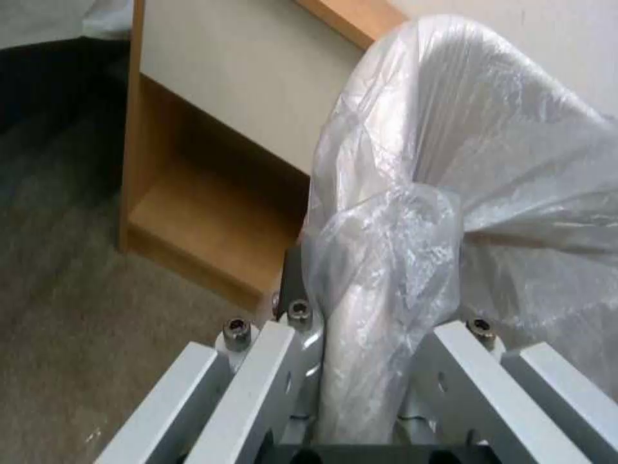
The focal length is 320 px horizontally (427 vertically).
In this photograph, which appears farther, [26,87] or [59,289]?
[59,289]

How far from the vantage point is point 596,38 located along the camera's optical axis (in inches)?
23.80

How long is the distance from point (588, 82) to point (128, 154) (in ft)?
2.890

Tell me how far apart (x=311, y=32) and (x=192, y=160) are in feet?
1.469

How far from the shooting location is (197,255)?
579 mm

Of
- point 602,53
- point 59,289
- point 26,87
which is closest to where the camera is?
point 26,87

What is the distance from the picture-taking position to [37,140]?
62.3 cm

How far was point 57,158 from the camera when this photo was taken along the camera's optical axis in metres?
0.628

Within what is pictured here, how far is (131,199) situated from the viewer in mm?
545

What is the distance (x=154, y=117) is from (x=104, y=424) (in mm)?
350

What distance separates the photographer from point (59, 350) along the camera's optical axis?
0.455 metres

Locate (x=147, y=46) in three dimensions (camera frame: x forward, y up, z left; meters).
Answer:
(0.406, 0.182, 0.210)

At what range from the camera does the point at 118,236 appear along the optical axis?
1.946 feet

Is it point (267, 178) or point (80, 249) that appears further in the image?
point (267, 178)

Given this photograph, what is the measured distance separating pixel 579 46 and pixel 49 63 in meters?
0.895

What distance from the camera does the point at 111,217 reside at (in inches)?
23.96

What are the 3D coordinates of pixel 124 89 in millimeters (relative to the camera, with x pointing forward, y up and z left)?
(805, 276, 475)
